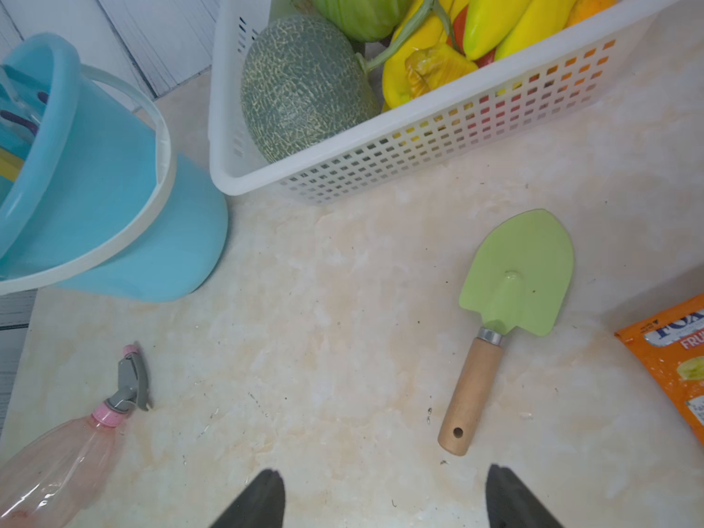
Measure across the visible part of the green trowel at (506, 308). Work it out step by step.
Actual size ≈ 18.6 cm
Opposite edges: (451, 453), (545, 210)
Apparent size = sqrt((545 - 451)^2 + (453 - 210)^2) = 261 px
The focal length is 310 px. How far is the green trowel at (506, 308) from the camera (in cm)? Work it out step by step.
Distance = focal length * actual size / apparent size = 310 * 18.6 / 261 = 22.1 cm
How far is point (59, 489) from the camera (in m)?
0.337
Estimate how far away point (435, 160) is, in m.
0.283
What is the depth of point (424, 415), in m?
0.253
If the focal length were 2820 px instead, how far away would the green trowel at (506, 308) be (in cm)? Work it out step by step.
Distance = focal length * actual size / apparent size = 2820 * 18.6 / 261 = 201.0 cm
